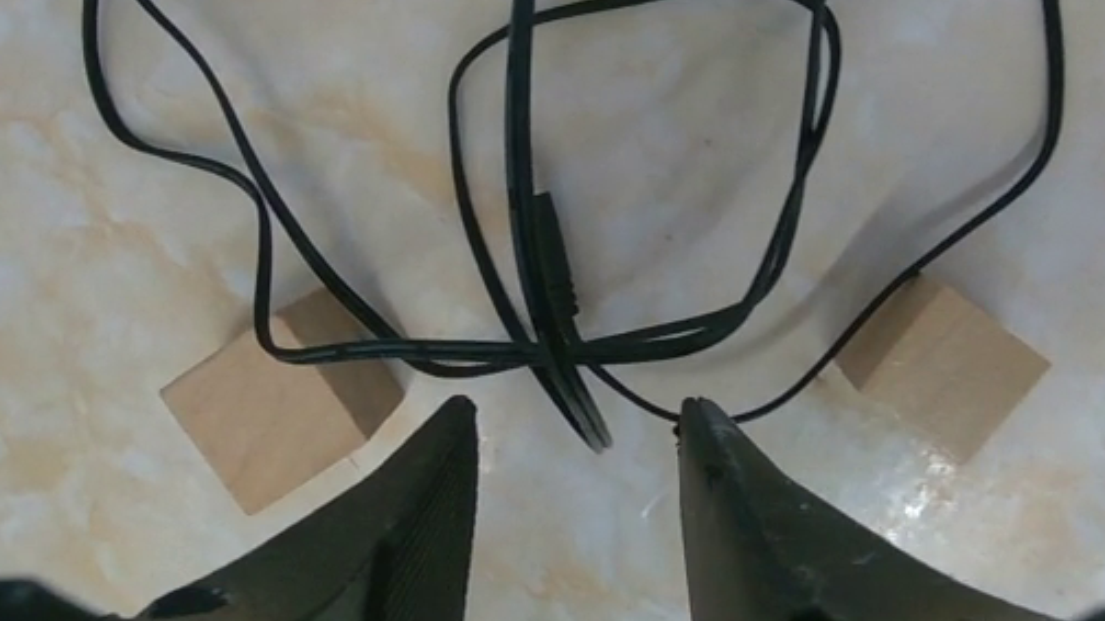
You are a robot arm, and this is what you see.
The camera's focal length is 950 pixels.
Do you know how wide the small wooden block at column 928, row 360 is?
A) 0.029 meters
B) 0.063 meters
A
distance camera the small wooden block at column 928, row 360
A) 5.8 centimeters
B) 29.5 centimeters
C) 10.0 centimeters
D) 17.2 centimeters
D
